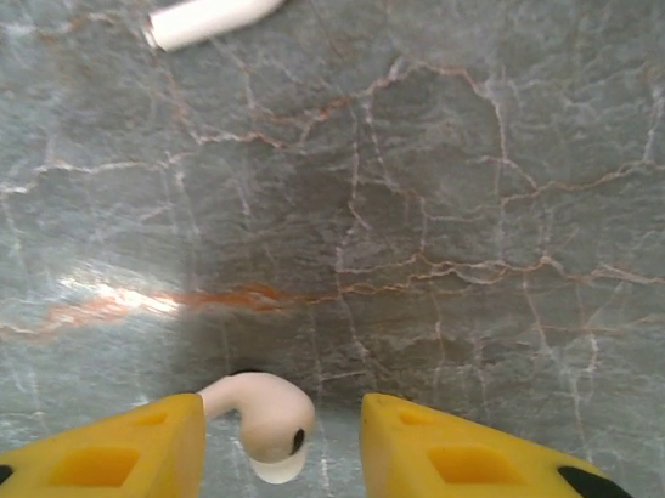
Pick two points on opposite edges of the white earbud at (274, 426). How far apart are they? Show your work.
Actual size ≈ 2.4 cm
Edges: (229, 375), (304, 460)
Apparent size = √((304 − 229)² + (460 − 375)²) = 113 px
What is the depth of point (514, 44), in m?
0.078
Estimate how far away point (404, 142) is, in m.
0.084
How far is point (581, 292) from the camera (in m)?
0.087
